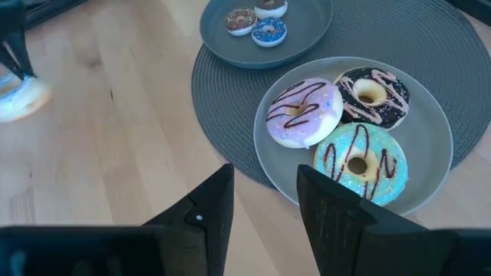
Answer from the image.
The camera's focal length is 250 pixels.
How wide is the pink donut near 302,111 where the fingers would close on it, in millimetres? 82 mm
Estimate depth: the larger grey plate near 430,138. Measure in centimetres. 25.4 cm
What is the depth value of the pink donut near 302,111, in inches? 10.0 in
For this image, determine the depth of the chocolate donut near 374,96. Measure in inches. 10.7 in
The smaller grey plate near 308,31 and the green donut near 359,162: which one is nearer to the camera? the green donut
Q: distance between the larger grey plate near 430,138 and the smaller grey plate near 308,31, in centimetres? 21.3 cm
